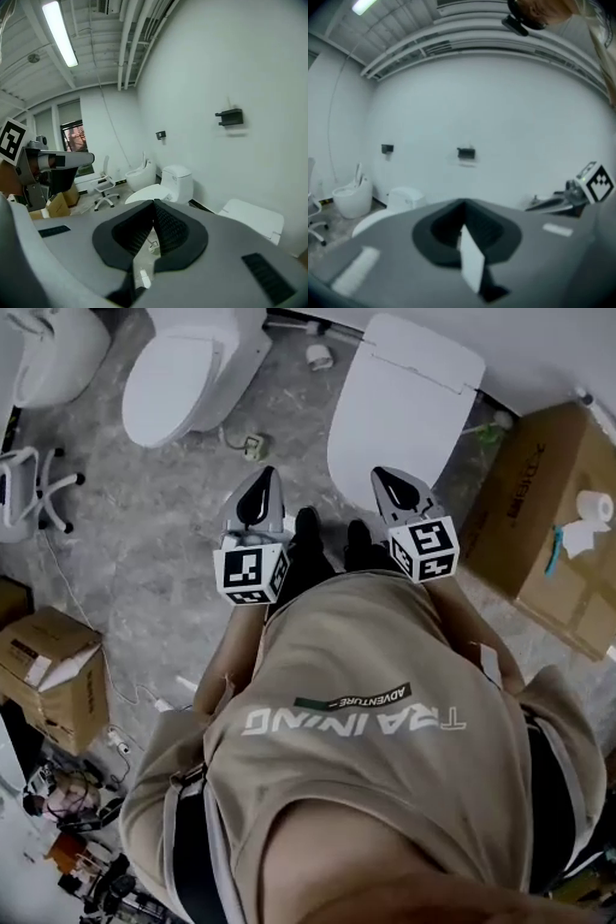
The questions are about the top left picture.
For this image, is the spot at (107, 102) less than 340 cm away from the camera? Yes
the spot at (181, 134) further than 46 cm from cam Yes
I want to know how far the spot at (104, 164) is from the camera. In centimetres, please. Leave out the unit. 166.4
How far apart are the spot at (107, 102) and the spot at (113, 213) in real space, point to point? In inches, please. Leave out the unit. 109.4
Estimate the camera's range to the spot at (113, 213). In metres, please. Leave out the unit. 0.071
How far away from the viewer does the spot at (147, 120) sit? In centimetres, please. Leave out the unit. 214.3
